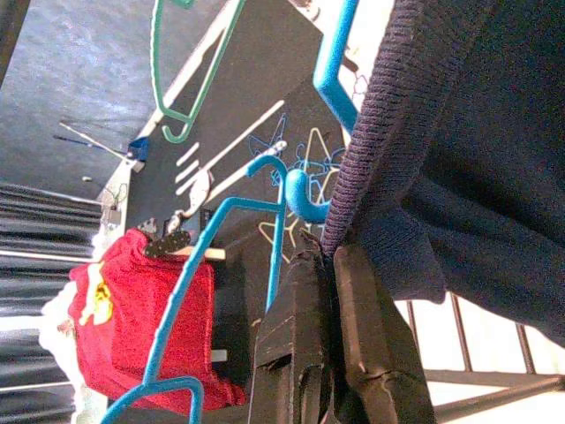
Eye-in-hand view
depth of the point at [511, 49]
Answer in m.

0.09 metres

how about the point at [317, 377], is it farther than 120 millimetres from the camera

no

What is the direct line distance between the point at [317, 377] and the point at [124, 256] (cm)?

132 centimetres

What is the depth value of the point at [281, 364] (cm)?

6 centimetres

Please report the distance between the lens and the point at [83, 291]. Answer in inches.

54 inches

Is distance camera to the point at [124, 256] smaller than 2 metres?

yes

